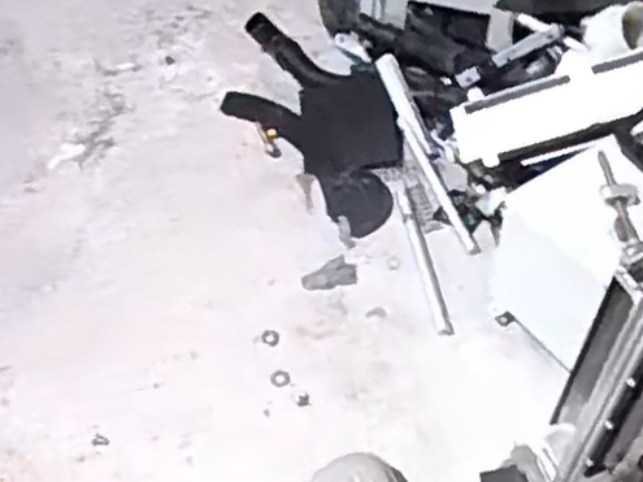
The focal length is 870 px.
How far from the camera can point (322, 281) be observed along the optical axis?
1.164 metres

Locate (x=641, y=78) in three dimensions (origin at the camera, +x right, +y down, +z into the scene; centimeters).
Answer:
(40.5, -20.6, 108.8)

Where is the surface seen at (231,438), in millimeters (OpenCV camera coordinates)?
(-104, 231, 1033)

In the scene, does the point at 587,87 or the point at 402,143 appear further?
the point at 402,143

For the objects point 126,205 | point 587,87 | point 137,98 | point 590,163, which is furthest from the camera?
point 137,98

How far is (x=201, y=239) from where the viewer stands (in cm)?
121.4

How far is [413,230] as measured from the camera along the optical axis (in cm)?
121.9

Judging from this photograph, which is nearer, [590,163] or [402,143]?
[590,163]

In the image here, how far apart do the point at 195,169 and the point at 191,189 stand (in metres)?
0.034

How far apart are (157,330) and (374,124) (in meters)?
0.475

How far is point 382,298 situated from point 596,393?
0.382 meters

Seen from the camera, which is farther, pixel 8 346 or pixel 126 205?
pixel 126 205

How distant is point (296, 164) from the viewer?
4.332 feet

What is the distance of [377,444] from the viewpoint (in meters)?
1.031

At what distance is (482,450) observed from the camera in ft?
3.274

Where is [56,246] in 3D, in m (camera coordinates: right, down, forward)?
(-0.367, 0.007, 1.231)

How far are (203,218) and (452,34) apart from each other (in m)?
0.555

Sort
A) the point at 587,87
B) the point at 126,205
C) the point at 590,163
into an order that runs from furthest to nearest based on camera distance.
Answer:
1. the point at 126,205
2. the point at 587,87
3. the point at 590,163

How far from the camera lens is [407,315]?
1129mm

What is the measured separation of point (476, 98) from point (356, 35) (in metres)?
0.376

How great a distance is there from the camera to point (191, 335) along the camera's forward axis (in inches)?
43.63

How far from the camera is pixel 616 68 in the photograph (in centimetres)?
109.9

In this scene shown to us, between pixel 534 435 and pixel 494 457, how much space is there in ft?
0.170
